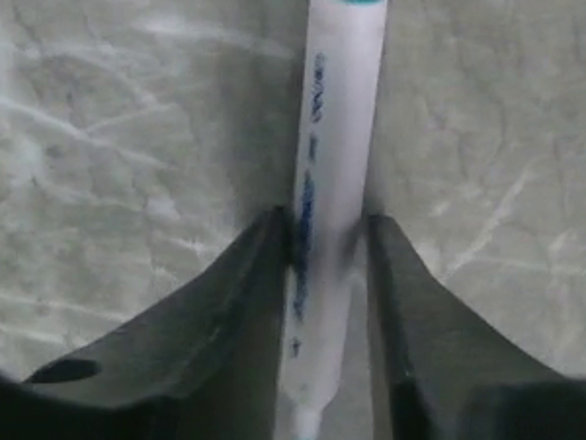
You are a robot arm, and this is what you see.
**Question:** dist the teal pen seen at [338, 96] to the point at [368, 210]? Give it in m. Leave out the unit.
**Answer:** 0.030

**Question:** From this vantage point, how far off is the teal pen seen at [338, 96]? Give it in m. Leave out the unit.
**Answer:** 0.130

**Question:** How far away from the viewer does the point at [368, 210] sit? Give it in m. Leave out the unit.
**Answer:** 0.152

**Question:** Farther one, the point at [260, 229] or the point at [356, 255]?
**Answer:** point at [356, 255]

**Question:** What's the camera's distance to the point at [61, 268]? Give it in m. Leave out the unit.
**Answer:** 0.158

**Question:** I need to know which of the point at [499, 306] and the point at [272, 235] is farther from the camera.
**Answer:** point at [499, 306]

